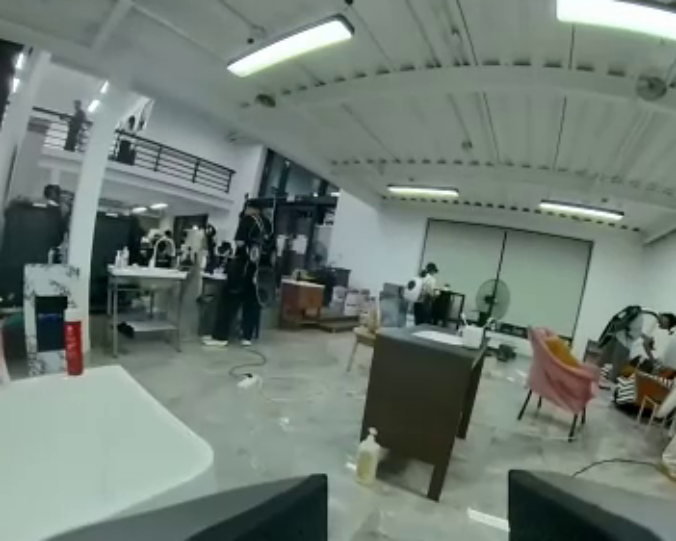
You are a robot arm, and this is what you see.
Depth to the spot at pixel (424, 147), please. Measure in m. Approximately 3.82 metres.
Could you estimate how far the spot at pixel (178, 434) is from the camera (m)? Roughly 0.63 metres.
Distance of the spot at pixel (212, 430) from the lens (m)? Somewhere near 1.57 metres.
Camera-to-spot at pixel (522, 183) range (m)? The camera is 3.47 metres from the spot at pixel (522, 183).
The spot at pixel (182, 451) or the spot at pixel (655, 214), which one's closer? I'd say the spot at pixel (182, 451).
